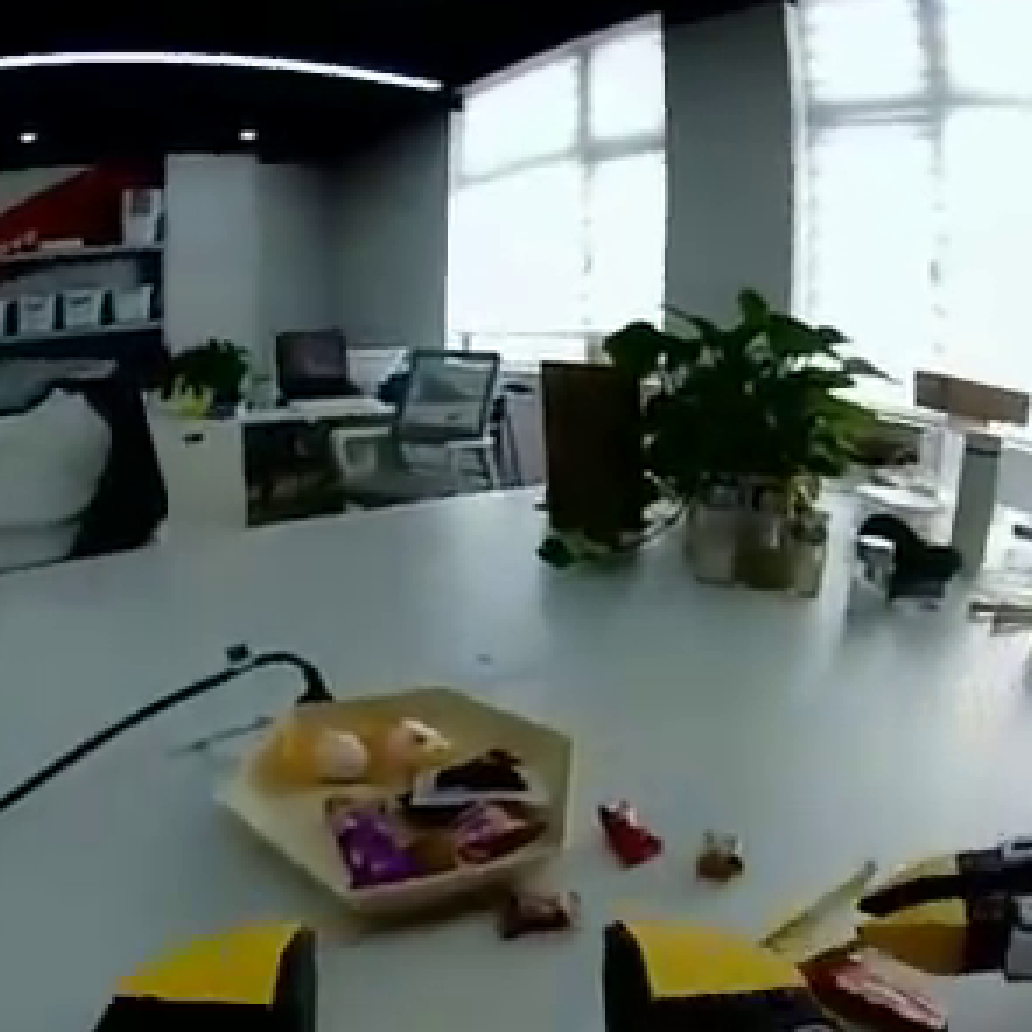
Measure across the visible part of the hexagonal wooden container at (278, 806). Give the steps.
True span ≈ 19.8 cm
Edge pixels: (225, 802), (571, 802)
Span in pixels = 571 − 225 = 346 px
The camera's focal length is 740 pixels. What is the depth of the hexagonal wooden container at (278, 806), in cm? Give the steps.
Depth = focal length × true span / span in pixels = 740 × 19.8 / 346 = 42.3 cm
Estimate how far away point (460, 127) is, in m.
3.700
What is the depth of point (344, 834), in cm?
39.2
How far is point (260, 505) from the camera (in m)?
3.823
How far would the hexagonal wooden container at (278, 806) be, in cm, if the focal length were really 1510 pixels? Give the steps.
Depth = focal length × true span / span in pixels = 1510 × 19.8 / 346 = 86.4 cm
